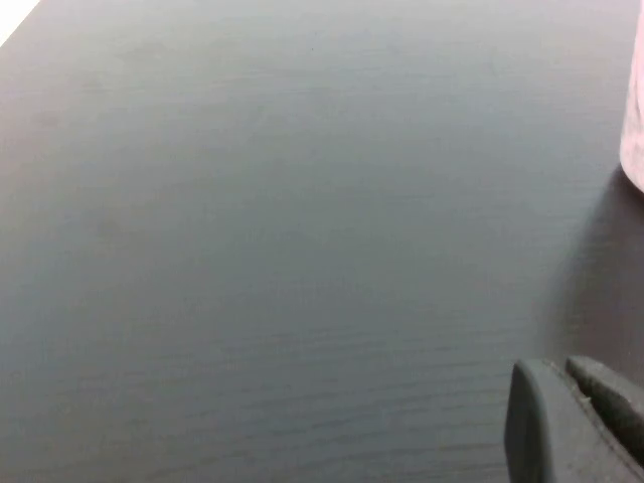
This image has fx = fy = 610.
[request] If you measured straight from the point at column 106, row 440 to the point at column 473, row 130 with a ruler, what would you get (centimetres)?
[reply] 16.9 centimeters
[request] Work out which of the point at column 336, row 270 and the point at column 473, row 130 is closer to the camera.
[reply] the point at column 336, row 270
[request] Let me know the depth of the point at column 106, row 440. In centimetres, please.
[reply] 13.8 centimeters
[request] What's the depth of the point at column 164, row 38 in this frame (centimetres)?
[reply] 32.1 centimeters
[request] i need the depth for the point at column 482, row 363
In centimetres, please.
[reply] 14.9 centimeters
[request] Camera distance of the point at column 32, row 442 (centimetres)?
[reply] 13.8 centimeters
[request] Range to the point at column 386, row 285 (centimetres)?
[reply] 17.0 centimeters
